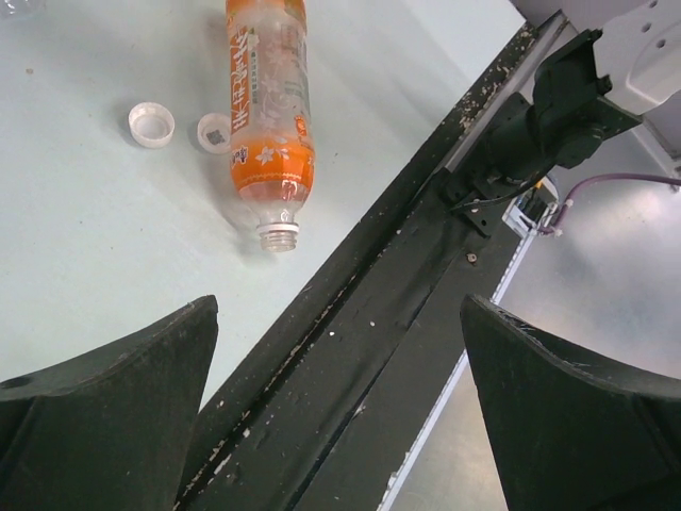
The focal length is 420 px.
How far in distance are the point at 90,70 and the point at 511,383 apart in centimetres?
35.2

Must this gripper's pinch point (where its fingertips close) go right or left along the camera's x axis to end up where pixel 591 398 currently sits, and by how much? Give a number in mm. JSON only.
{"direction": "right", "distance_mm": 45}

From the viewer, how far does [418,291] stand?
1.248ft

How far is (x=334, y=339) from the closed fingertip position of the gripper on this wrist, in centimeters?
19.3

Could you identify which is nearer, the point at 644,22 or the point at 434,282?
the point at 644,22

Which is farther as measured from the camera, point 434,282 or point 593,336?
point 593,336

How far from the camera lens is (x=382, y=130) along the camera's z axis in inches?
16.24

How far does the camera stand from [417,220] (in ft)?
1.311

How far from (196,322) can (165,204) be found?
20.8 cm

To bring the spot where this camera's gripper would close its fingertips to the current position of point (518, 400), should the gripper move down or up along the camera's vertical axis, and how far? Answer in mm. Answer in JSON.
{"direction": "down", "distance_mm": 17}

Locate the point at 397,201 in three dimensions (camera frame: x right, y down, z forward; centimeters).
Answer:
(5.2, -5.5, 40.4)

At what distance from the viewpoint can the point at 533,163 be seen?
16.04 inches

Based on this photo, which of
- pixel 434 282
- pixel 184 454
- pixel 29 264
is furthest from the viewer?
pixel 434 282

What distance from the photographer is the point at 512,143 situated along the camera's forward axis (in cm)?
41.2

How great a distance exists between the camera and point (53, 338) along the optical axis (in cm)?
26.0

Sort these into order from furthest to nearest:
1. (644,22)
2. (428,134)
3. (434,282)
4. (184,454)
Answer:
(428,134)
(434,282)
(644,22)
(184,454)

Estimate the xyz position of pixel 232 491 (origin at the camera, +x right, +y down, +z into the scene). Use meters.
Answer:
(-0.076, 0.157, 0.279)

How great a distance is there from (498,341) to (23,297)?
0.927ft

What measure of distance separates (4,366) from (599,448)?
0.999 ft

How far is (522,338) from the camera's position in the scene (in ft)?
0.336

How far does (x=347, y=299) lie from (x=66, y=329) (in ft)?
0.657

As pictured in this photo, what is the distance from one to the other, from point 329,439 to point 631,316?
0.413 m

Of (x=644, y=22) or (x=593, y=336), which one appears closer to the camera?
(x=644, y=22)

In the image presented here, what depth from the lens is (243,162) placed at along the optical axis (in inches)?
11.49

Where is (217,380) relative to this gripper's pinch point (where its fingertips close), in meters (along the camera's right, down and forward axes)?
(-0.088, 0.069, 0.146)

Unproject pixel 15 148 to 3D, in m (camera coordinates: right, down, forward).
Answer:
(-0.220, -0.074, 0.275)

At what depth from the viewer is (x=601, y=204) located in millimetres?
530
